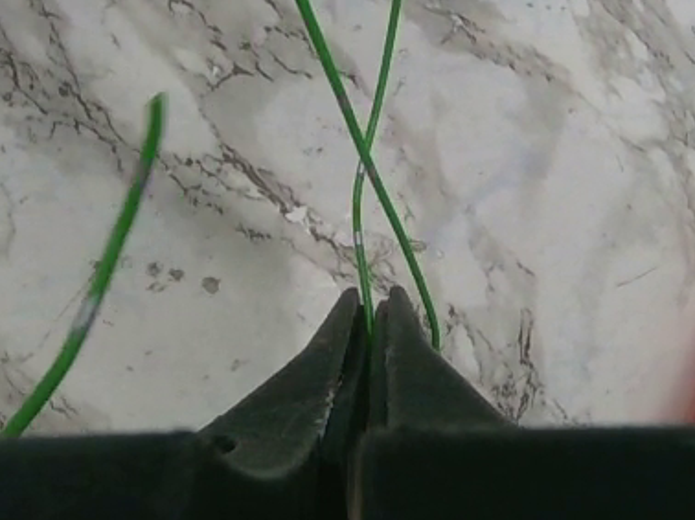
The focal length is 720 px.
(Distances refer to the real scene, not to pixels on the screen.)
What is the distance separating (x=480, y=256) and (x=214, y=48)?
0.12 metres

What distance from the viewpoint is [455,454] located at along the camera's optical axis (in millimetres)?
33

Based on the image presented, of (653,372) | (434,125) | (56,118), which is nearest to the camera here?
(56,118)

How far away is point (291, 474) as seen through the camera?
0.169 ft

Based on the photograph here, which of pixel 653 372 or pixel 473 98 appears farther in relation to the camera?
pixel 653 372

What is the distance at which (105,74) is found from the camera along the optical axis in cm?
23.9

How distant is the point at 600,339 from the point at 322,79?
146 millimetres

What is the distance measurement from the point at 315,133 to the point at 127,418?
0.11m

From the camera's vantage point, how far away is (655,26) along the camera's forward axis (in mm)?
274

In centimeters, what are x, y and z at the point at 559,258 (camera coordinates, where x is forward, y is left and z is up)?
(27.3, -8.2, 0.1)

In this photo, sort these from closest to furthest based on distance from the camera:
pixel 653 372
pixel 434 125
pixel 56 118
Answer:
pixel 56 118, pixel 434 125, pixel 653 372

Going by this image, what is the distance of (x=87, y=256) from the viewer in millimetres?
243

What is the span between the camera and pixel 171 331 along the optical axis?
0.819 feet

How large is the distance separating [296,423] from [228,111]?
0.599 ft

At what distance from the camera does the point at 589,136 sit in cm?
27.2

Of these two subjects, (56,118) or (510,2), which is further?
(510,2)

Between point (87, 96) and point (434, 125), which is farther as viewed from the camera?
point (434, 125)

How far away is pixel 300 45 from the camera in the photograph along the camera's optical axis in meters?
0.25

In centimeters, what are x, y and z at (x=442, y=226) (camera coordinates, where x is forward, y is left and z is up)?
(26.4, -3.5, 1.2)

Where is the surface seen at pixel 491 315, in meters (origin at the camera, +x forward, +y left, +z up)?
(0.270, -0.054, -0.021)

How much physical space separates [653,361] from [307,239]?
0.15 meters

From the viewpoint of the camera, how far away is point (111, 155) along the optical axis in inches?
9.51

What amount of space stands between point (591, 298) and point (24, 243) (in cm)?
20.3
